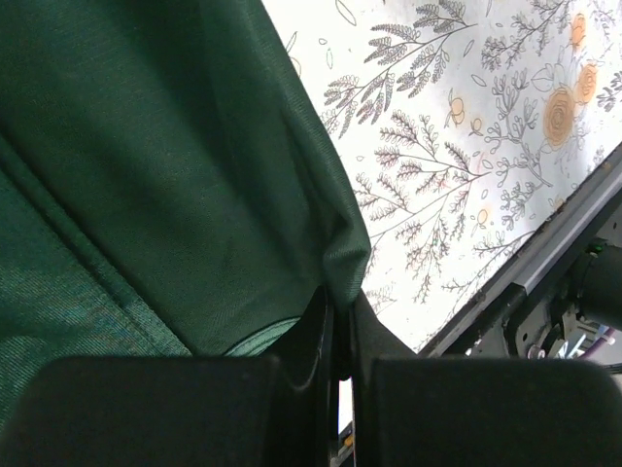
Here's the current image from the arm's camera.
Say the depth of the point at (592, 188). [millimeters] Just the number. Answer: 318
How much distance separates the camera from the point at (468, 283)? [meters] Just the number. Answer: 0.25
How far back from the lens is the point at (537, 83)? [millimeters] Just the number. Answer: 248
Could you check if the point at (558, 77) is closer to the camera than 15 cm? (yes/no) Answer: no
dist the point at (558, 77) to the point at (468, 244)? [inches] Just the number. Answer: 5
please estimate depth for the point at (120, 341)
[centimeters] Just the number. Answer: 15
